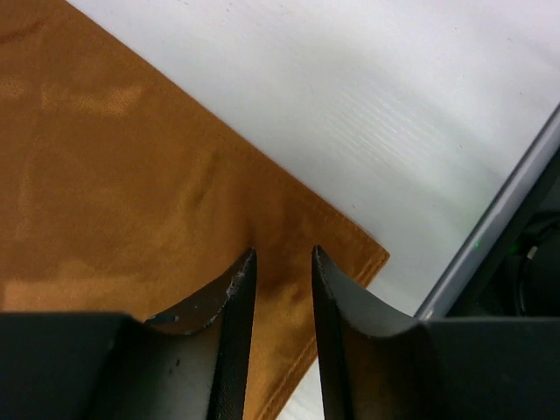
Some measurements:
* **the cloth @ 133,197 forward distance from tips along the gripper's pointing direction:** 1.9 cm.
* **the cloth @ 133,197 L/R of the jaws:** Left.
